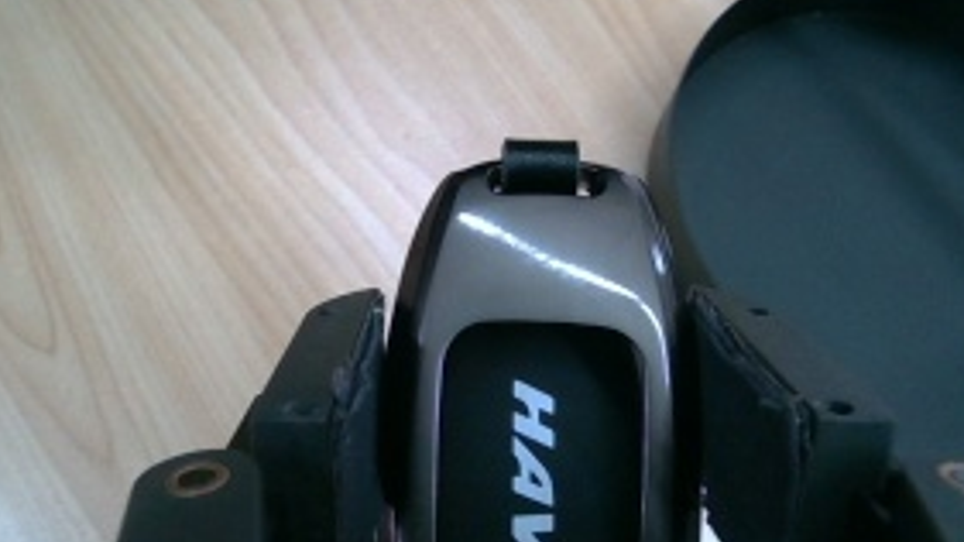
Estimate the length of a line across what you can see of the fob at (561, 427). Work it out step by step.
Real size ≈ 3.4 cm
Edge pixels: (385, 427), (674, 427)
Size in pixels = 674 − 385 = 289 px
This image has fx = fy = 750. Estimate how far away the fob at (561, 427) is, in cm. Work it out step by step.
Distance = focal length × real size ÷ size in pixels = 750 × 3.4 ÷ 289 = 8.8 cm
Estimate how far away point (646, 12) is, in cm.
26.5
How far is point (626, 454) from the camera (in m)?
0.085
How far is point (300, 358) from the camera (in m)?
0.082
